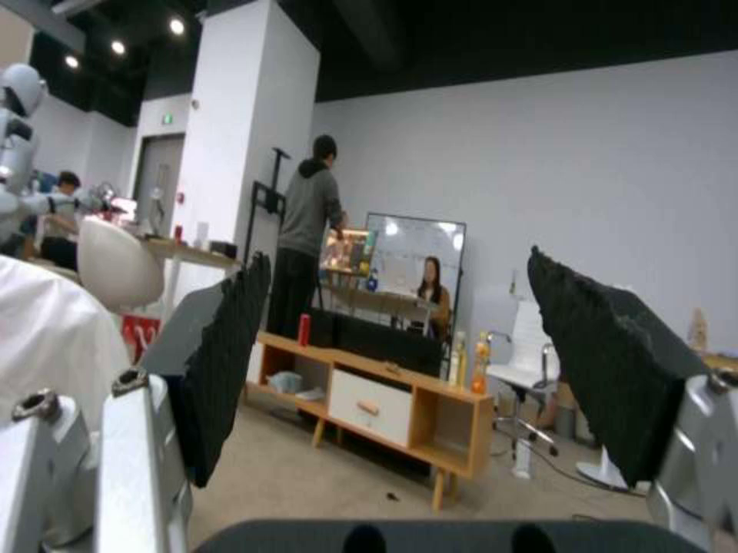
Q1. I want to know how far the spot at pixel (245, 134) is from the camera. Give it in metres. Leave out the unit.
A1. 4.20

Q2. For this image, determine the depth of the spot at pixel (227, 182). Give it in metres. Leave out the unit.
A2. 4.28

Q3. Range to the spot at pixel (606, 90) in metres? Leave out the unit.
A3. 4.11

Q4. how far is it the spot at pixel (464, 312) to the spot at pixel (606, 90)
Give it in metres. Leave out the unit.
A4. 2.41

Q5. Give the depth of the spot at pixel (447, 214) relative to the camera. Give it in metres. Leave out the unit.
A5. 4.86

